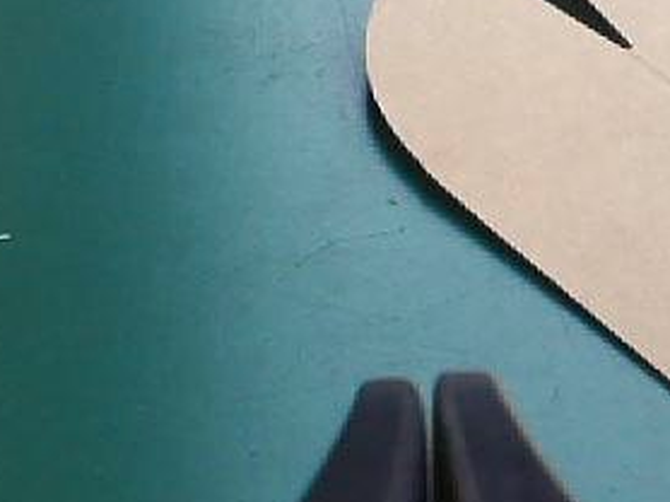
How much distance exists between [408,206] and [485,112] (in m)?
0.056

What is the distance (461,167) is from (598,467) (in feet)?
0.392

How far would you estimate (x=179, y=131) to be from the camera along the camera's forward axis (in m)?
0.411

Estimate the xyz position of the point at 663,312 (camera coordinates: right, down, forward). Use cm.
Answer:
(9.9, 1.9, 35.6)

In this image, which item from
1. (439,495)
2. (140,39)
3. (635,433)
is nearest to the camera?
(439,495)

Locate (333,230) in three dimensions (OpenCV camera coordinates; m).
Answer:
(0.000, -0.007, 0.379)

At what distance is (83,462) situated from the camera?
321 millimetres

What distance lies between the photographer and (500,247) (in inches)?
14.77

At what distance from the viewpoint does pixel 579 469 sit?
1.048 ft

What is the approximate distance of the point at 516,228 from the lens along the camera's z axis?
1.244 feet

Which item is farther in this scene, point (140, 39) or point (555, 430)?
point (140, 39)

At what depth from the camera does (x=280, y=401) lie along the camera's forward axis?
0.334m

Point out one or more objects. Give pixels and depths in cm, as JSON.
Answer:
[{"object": "rounded panel", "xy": [666, 187], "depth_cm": 39.4}]

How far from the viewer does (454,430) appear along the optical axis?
0.103 metres

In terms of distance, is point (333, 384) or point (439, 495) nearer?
point (439, 495)

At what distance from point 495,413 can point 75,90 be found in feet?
1.125

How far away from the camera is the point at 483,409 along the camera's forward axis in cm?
10.8

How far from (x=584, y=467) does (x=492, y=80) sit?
165 mm
